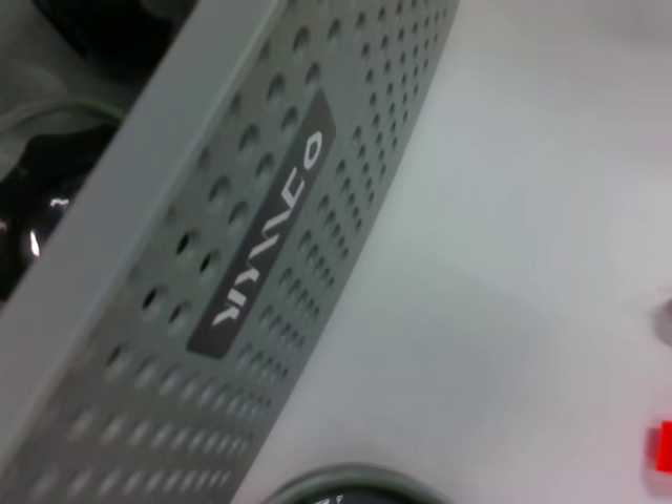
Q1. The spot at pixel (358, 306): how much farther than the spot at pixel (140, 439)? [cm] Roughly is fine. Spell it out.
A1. Twelve centimetres

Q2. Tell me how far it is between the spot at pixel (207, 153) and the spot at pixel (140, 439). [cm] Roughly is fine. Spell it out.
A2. Five centimetres

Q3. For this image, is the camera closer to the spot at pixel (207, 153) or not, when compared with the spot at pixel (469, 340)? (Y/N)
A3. Y

